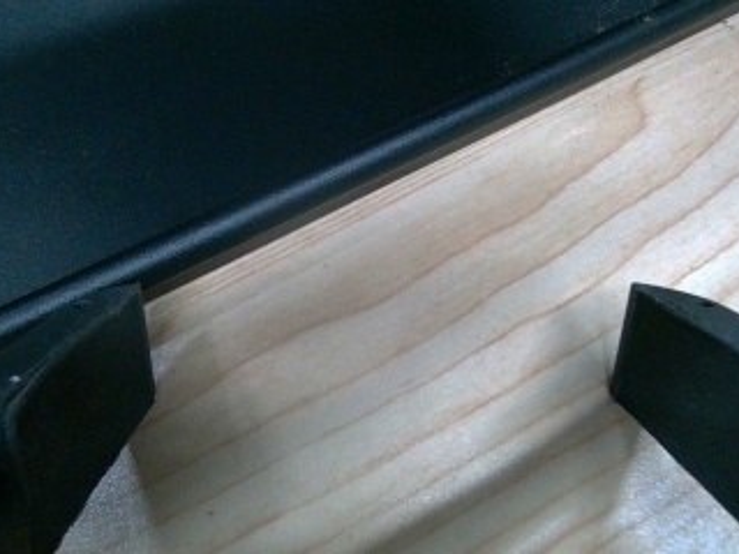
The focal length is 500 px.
What is the distance between the camera and the table near (488, 347)? Roughly is fine. Reply in plain English. Answer: 0.13 m from the camera.
Estimate the distance between the camera and point (578, 518). Roughly is fine. Reply in plain English. Answer: Somewhere near 0.12 m.
What's the depth to point (536, 234)? Roughly is fine. Reply in plain English. Answer: 0.14 m from the camera.
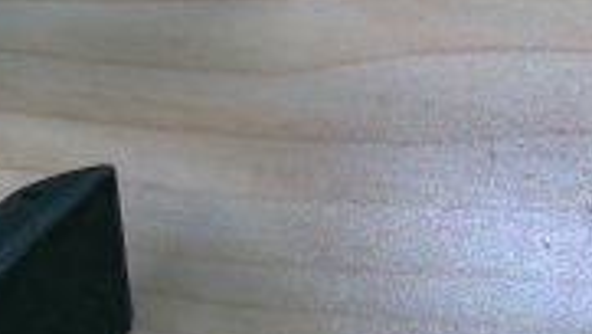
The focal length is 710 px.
What is the distance between the camera and point (237, 145)? Roughly is fine. Reply in plain English. Answer: 0.10 m from the camera.
Estimate the distance between the camera and point (384, 145). Roughly is fine. Reply in plain English. Answer: Somewhere near 0.09 m.
What's the depth to point (524, 31)? Roughly is fine. Reply in plain English. Answer: 0.10 m from the camera.
